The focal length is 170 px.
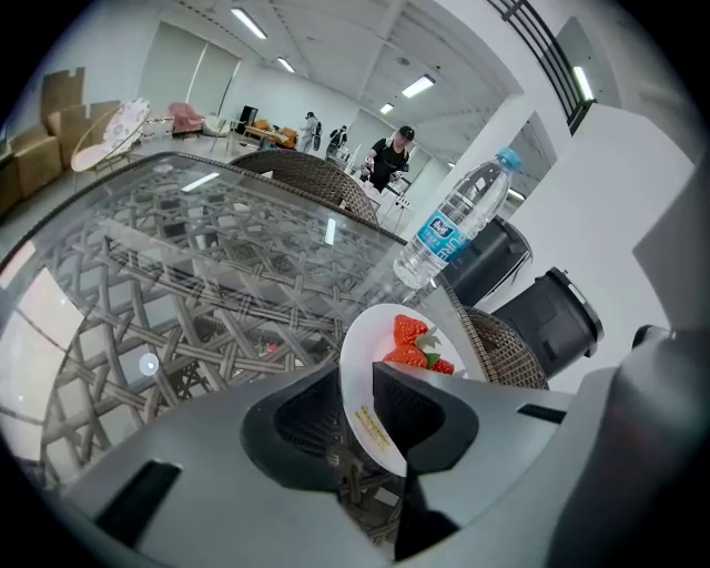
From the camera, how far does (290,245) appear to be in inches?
7.34

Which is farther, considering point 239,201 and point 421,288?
point 421,288

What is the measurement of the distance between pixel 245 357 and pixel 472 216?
25.0cm

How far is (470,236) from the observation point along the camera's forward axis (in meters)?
0.180

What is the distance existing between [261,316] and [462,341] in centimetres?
26.8

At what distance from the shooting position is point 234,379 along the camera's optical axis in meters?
0.081

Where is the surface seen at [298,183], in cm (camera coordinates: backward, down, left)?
(-54.8, -36.4, 21.2)

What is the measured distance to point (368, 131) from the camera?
13.715 ft

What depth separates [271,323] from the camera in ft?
0.390

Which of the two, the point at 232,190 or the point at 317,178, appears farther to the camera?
the point at 317,178

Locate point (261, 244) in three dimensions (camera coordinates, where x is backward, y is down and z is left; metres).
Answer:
(-0.165, -0.041, 0.103)

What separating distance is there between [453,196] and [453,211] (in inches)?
0.78

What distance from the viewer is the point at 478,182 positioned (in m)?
0.148

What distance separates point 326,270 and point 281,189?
0.623 ft

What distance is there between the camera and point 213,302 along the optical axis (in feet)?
0.337

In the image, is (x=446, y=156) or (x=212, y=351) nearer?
(x=212, y=351)

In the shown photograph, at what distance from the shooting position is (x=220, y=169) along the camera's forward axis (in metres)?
0.204
